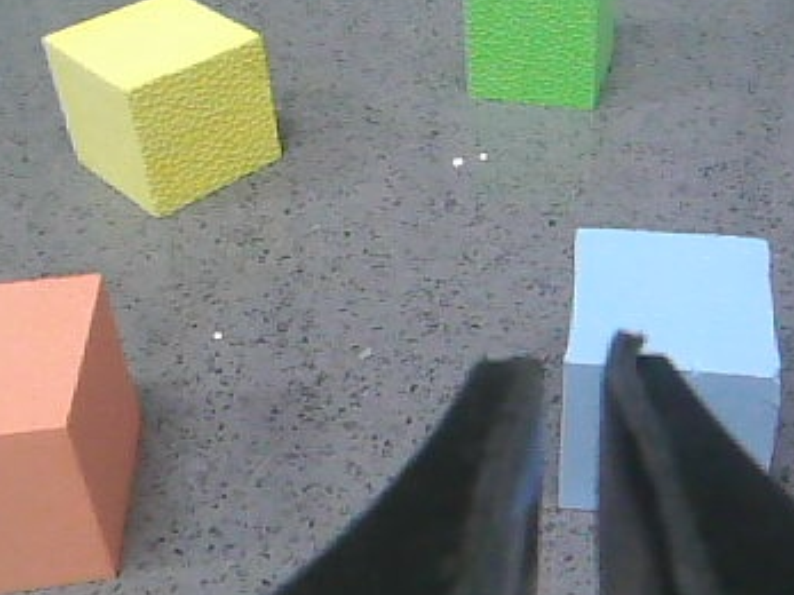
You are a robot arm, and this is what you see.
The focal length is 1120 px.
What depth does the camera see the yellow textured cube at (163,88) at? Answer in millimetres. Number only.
428
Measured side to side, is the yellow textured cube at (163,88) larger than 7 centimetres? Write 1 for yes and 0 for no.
1
